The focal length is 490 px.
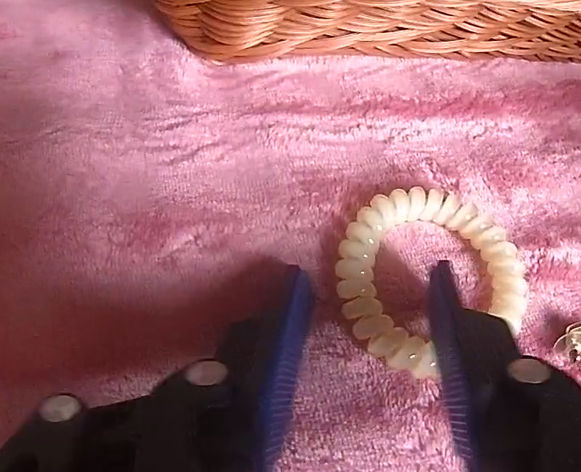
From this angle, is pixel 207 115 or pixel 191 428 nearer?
pixel 191 428

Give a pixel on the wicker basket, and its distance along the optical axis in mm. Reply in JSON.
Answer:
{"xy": [292, 6], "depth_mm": 131}

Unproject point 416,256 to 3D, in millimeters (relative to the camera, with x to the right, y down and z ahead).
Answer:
(34, 6, 133)

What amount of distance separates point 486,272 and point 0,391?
5.22 inches

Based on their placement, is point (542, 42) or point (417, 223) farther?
point (542, 42)

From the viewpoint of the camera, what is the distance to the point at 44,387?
0.339ft

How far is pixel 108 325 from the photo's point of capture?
11.4 cm

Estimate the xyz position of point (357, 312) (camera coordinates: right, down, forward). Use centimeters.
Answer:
(1.6, 1.9, 12.2)

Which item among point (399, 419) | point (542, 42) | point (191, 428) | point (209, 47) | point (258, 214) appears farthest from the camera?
point (542, 42)

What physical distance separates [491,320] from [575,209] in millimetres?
84

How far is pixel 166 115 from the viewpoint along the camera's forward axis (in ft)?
0.488

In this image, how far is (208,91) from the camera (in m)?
0.157

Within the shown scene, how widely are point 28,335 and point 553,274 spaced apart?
0.146 m

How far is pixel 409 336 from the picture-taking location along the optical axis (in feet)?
0.394

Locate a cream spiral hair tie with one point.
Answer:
(426, 270)

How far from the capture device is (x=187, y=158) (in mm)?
142

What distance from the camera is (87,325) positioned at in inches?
4.45

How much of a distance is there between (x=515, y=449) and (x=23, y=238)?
125 millimetres

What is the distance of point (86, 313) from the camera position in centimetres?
11.4
